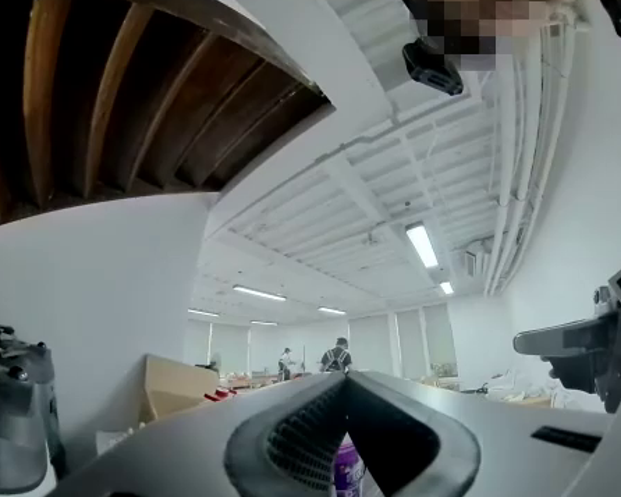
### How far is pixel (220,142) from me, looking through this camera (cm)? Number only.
127.9

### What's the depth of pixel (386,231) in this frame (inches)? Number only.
84.2

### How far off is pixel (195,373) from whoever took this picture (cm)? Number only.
126.8

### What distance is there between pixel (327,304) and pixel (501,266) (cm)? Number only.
379.3

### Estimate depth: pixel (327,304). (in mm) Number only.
5020

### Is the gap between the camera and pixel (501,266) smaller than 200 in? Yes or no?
Yes

